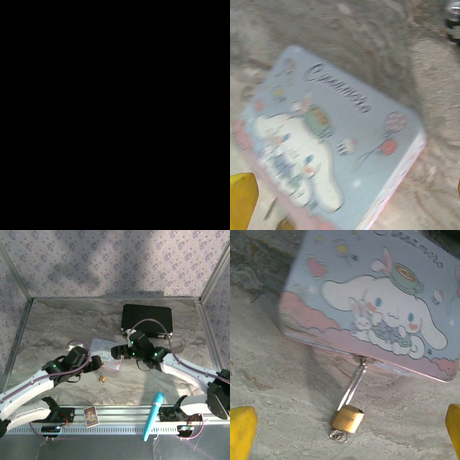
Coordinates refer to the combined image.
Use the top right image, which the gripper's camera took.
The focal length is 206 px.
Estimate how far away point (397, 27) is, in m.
0.271
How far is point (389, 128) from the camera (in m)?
0.158
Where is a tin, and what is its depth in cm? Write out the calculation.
Location: (323, 156)
Edges: (290, 202), (361, 81)
Apparent span = sqrt((361 - 290)^2 + (202 - 81)^2) = 140 px
Physical span: about 12.1 cm
Depth = focal length * physical span / apparent span = 206 * 12.1 / 140 = 17.8 cm
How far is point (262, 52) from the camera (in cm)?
36.6
